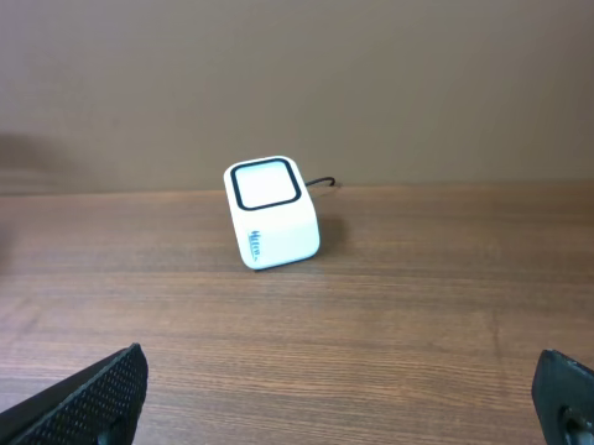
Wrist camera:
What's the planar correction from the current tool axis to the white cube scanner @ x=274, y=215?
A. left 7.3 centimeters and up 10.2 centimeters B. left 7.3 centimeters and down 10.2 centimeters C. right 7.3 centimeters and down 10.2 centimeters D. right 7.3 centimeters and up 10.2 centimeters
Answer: B
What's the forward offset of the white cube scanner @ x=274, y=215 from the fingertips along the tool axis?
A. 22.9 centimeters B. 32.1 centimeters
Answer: B
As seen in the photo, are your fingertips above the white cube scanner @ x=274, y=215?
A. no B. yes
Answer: A
